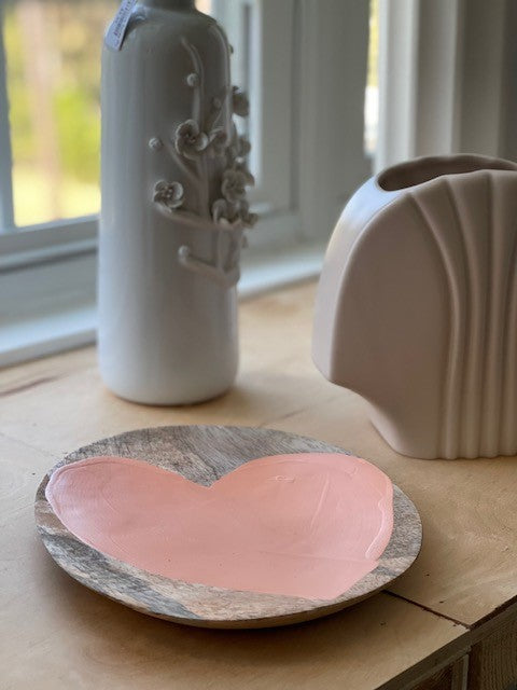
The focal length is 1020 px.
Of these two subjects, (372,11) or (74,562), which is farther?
(372,11)

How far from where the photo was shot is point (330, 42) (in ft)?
3.88

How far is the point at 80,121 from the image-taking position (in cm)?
113

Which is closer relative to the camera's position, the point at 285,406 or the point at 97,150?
the point at 285,406

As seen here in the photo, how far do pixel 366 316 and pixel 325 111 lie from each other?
594mm

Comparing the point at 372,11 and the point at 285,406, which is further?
the point at 372,11

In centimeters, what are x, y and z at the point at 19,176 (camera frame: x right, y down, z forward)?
(-25, -18, 106)

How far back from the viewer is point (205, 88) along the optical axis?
0.72 metres

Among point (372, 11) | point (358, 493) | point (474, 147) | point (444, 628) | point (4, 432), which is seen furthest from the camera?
point (372, 11)

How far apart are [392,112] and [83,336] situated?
1.28ft

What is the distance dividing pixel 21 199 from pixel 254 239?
279 mm

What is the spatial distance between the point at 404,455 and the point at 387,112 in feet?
1.51

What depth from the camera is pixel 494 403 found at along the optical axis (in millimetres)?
701

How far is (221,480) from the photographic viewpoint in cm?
64

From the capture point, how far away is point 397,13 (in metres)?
1.01

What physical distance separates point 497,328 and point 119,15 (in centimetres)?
34

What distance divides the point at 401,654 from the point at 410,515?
0.11 metres

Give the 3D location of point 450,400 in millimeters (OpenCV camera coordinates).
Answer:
(131, 38, 695)

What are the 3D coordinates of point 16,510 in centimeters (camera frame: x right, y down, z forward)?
(-15, 10, 64)

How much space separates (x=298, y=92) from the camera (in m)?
1.19

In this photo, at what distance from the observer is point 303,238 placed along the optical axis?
1237mm

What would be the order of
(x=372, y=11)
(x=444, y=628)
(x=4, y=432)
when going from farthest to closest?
(x=372, y=11)
(x=4, y=432)
(x=444, y=628)

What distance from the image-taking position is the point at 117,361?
0.79 m
